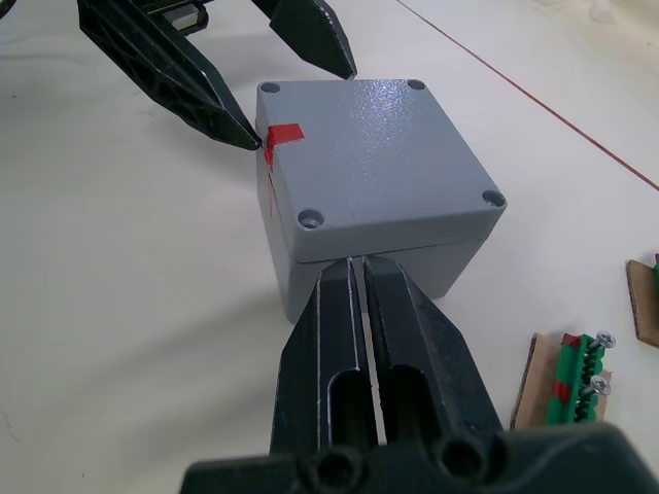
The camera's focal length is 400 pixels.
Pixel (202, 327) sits 0.140 m from the camera.
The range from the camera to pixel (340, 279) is 0.101 m.
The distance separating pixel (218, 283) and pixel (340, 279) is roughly 0.067 m.
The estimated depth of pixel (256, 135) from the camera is 0.147 m.
